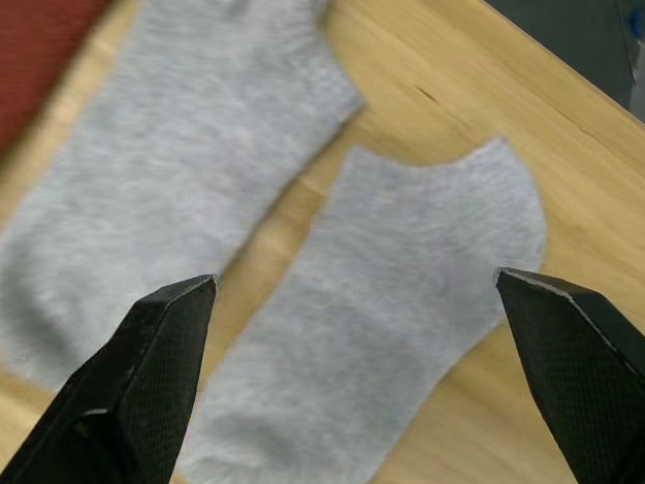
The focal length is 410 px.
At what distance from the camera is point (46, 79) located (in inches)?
6.06

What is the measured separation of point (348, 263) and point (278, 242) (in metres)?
0.031

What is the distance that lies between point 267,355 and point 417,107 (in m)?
0.121

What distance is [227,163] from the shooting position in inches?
6.30

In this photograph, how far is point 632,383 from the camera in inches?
2.36

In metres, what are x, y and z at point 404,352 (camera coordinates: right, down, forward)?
(0.035, 0.048, 0.174)

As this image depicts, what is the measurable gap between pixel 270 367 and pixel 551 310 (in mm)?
119

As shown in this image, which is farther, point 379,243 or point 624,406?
point 379,243

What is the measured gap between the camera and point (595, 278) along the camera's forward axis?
17.9 cm

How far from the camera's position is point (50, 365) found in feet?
0.529

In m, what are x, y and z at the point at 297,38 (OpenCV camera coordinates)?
(-0.010, -0.081, 0.159)

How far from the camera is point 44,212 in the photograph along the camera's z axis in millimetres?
157

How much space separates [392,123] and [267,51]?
5.8 centimetres

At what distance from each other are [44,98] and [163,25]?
0.054m

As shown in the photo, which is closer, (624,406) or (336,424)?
(624,406)

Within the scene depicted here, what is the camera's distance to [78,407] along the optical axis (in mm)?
57

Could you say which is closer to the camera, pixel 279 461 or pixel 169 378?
pixel 169 378

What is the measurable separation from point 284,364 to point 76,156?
11.8 cm

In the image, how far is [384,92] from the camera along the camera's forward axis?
166 millimetres

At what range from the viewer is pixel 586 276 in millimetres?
178

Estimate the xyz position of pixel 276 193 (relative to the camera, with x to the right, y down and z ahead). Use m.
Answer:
(-0.019, -0.020, 0.163)
